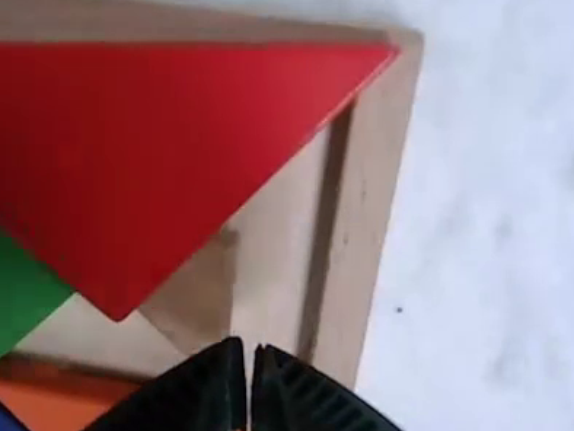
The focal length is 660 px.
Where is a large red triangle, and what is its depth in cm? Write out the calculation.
Position in the image: (111, 155)
Edge pixels: (99, 44), (99, 307)
Apparent span = 307 − 44 = 263 px
Real span ≈ 4.8 cm
Distance from the camera = focal length × real span ÷ apparent span = 660 × 4.8 ÷ 263 = 12.0 cm
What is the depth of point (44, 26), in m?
0.11
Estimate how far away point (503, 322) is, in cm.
13.6
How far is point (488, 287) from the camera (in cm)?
13.3
